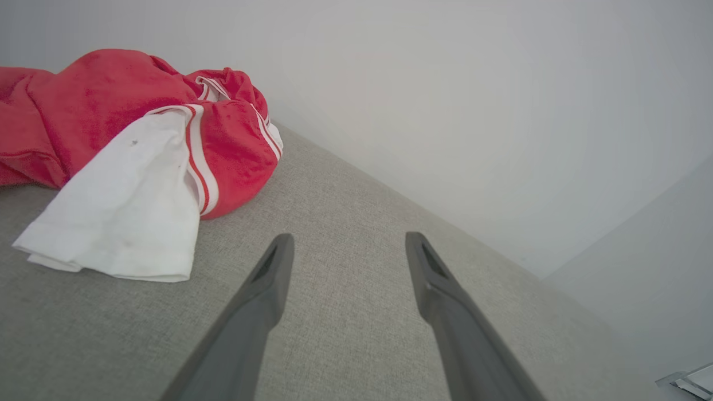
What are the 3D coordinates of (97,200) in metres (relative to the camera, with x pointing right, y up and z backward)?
(-0.150, 0.000, -0.155)

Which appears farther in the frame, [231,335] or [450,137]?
[450,137]

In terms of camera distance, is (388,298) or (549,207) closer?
(388,298)

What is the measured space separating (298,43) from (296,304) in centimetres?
44.6

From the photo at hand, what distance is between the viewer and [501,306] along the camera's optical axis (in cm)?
30.7

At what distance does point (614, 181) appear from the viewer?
1.985 ft

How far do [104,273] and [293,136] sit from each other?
27.2 centimetres

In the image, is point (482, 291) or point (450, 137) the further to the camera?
point (450, 137)

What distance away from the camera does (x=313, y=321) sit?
20.2cm

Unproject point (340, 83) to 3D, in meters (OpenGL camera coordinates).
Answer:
(-0.031, 0.218, -0.513)

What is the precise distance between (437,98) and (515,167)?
0.24 meters

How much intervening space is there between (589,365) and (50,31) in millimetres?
998

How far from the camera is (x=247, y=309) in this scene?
2.73 inches

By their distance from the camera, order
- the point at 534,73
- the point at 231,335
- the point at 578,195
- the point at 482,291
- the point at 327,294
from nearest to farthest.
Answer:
the point at 231,335, the point at 327,294, the point at 482,291, the point at 534,73, the point at 578,195

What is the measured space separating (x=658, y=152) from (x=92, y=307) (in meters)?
0.90

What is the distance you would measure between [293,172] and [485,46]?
1.301 feet

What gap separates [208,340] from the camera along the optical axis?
6.1 centimetres

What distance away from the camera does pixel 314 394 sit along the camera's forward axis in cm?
17.2

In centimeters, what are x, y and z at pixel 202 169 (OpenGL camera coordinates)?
(-11.4, 2.3, -20.4)

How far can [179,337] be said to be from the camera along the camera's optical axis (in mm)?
161

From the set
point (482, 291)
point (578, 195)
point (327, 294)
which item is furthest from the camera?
point (578, 195)

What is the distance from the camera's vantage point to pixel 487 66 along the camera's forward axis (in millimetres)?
481

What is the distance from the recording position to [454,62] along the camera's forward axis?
479 millimetres
